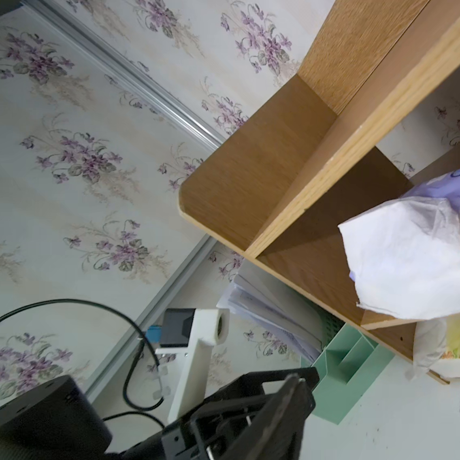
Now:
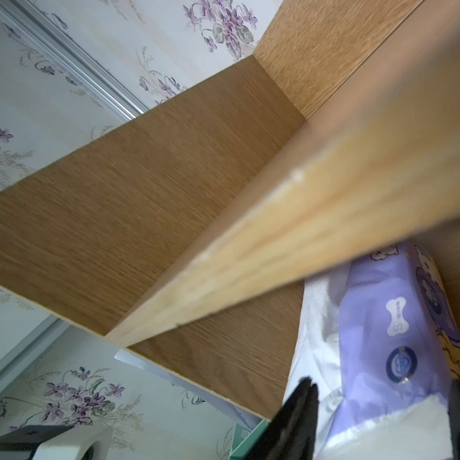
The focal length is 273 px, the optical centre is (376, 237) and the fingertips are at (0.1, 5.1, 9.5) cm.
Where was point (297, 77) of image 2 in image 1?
[329, 85]
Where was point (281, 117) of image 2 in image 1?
[320, 116]
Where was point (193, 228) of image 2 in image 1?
[277, 193]
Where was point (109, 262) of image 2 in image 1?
[240, 212]
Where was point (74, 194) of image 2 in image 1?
[219, 175]
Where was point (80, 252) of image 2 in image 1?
[227, 206]
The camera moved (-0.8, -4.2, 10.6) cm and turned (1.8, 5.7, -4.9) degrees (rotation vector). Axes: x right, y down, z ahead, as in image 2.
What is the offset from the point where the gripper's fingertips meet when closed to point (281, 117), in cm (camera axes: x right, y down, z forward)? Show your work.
Match in image 1: (320, 116)
Lens distortion: small
With the camera's turn undone = (320, 116) rotated by (-1.8, -5.7, 4.9) degrees = (302, 118)
Parallax in x = 302 - 281 = 21 px
Pixels from centre = 302 - 376 = -74 px
Depth = (focal length · move right - pixels from centre · move ahead) / parallax = (273 · (-0.8) - (-74) · 10.6) / 21 = (-218.4 - (-784.4)) / 21 = 566 / 21 = 27.0 cm
Right of the camera ≈ -9.4 cm
Down from the camera ≈ -11.1 cm
Offset = (right, down, depth) - fingertips = (-9.4, -11.1, 27.0) - (0.1, 5.1, 9.5) = (-9.5, -16.2, 17.5) cm
Would the fingertips close on that exact spot? no
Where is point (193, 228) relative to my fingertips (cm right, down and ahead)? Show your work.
Match in image 1: (277, 193)
Lens distortion: small
With the camera's turn undone = (277, 193) rotated by (-1.8, -5.7, 4.9) degrees = (250, 190)
Parallax in x = 250 - 193 = 57 px
Pixels from centre = 250 - 376 = -126 px
Depth = (focal length · move right - pixels from centre · move ahead) / parallax = (273 · (-0.8) - (-126) · 10.6) / 57 = (-218.4 - (-1335.6)) / 57 = 1117.2 / 57 = 19.6 cm
Right of the camera = (x - centre x) · depth / focal length = (193 - 376) · 19.6 / 273 = -13.1 cm
Down from the camera = (y - centre y) · depth / focal length = (228 - 237) · 19.6 / 273 = -0.6 cm
Offset = (right, down, depth) - fingertips = (-13.1, -0.6, 19.6) - (0.1, 5.1, 9.5) = (-13.2, -5.7, 10.1) cm
Would the fingertips close on that exact spot? no
